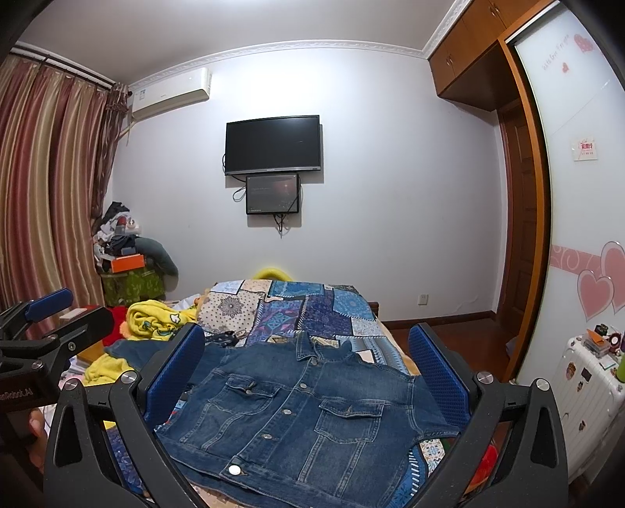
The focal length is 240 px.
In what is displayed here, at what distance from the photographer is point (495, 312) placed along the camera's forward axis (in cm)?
177.1

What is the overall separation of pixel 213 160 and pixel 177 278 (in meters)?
1.044

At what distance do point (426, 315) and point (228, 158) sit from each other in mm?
2084

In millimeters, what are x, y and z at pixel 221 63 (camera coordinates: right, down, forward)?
(-740, -1759, 1534)

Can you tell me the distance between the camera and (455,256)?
1.778 metres

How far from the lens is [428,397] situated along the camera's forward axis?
416mm

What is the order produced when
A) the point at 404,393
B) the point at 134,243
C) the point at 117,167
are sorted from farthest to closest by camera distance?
the point at 117,167 → the point at 134,243 → the point at 404,393

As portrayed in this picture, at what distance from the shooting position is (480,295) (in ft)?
6.003

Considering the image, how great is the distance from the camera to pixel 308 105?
1.602 metres

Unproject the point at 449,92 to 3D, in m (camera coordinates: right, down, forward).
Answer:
(1.231, -1.416, 1.393)

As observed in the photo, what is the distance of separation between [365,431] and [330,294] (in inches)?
28.63

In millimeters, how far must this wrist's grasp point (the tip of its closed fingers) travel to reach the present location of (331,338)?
733

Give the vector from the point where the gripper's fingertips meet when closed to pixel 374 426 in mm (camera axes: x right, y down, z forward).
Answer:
(132, 280, 236)

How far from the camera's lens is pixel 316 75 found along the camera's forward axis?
154.8 centimetres

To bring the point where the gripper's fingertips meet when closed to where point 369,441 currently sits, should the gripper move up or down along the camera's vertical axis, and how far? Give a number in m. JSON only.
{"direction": "down", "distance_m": 0.272}

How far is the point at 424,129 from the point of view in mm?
1594

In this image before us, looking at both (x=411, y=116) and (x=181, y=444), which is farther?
(x=411, y=116)

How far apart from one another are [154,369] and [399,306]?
2031 millimetres

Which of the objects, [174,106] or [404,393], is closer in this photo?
[404,393]

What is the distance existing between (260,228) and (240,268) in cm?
35.5

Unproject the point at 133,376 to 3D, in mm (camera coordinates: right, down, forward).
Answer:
(-60, 41, 62)

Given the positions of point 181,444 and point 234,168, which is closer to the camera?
point 181,444

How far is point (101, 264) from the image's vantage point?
1398mm

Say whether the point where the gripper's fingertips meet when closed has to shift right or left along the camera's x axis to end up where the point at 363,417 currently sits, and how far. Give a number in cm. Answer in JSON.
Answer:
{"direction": "right", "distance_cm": 11.6}

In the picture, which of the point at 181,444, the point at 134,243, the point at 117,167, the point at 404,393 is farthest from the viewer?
the point at 117,167

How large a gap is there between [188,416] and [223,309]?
1.899 ft

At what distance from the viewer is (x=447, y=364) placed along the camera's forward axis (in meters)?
0.075
